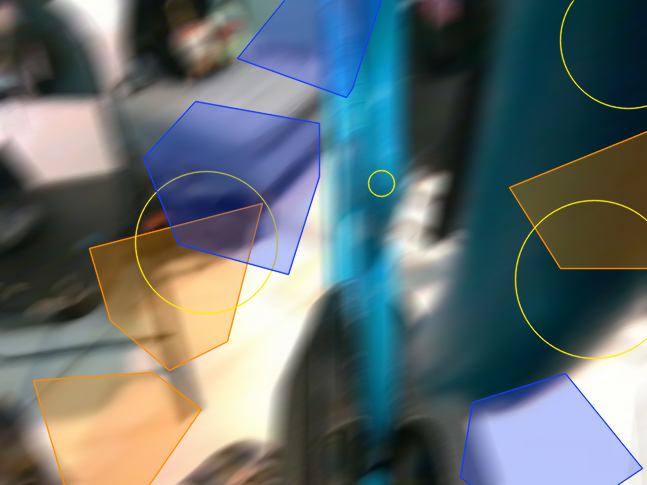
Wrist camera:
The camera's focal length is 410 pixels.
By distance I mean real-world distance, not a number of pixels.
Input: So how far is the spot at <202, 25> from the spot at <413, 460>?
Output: about 129.4 centimetres
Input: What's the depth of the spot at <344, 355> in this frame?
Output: about 7.6 centimetres
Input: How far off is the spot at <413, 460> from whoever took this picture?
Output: about 6.7 centimetres
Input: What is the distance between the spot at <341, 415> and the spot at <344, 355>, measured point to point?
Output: about 1.2 centimetres
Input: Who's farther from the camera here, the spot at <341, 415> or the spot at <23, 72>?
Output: the spot at <23, 72>
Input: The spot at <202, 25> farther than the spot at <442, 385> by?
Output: about 107.3 centimetres
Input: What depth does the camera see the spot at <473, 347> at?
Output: about 6.4 centimetres
